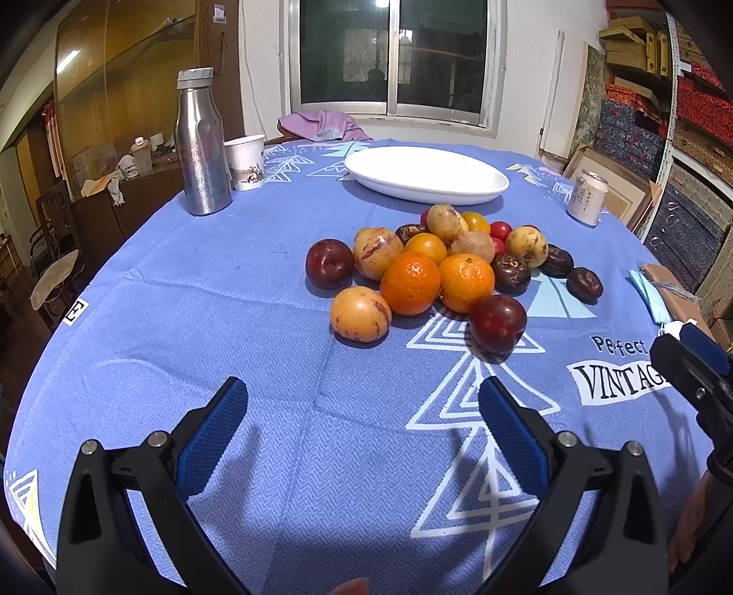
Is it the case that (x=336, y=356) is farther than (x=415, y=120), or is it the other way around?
(x=415, y=120)

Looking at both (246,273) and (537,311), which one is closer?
(537,311)

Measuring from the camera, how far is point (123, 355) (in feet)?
0.534

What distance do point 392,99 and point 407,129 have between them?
0.701 ft

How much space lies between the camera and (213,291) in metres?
0.225

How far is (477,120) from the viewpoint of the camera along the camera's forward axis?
129.1cm

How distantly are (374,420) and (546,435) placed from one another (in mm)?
98

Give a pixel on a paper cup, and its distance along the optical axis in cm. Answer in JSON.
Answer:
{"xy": [246, 161], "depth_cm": 37.4}

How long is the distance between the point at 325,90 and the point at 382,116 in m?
0.373

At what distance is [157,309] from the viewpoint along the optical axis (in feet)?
0.669

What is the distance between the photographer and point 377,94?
1267 millimetres

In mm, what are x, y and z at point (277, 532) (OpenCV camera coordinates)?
(-41, 111, 97)

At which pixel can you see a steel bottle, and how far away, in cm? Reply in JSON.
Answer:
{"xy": [202, 144], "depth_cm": 28.4}

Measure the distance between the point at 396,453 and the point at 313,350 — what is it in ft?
0.283

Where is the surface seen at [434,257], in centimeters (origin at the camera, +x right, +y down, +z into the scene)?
(5.8, -3.6, 22.0)

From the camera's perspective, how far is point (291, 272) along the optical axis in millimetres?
246

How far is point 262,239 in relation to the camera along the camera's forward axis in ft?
0.952

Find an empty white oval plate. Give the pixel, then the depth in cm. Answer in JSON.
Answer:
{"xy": [426, 174], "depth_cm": 44.5}

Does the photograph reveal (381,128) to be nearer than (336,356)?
No

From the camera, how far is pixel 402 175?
17.05 inches
